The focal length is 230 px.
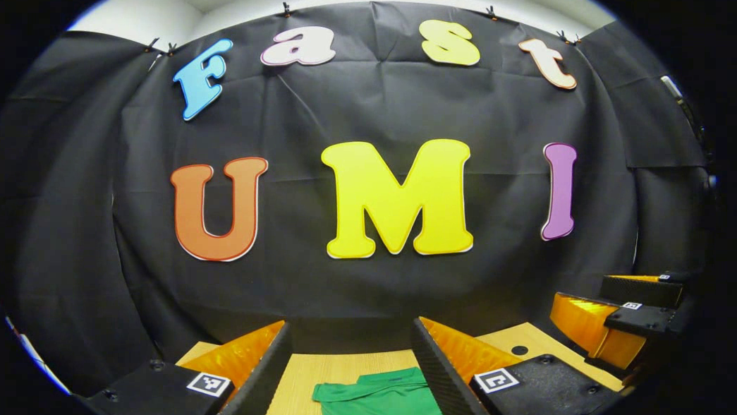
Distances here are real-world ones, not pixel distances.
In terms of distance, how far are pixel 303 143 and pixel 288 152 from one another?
0.110 ft

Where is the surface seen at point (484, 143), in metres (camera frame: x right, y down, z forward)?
(0.255, -0.162, 0.433)

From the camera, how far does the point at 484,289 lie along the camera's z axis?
1.505 ft

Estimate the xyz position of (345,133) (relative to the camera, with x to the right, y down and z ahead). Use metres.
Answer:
(-0.041, -0.155, 0.394)

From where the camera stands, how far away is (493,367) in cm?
6.8

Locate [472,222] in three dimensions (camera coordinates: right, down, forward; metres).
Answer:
(0.219, 0.033, 0.439)

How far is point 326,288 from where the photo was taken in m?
0.408

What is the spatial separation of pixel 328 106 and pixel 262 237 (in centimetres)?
31.0

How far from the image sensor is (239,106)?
359mm

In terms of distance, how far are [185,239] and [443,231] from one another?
1.764 feet

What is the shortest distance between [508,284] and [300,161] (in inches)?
22.94

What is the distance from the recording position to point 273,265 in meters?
0.389

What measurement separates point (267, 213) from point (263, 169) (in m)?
0.093

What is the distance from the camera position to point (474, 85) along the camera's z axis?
0.433 meters

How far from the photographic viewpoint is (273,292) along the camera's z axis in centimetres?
39.0

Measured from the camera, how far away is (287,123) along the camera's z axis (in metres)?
0.381

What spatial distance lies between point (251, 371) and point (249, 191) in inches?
14.61

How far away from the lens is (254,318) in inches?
15.09
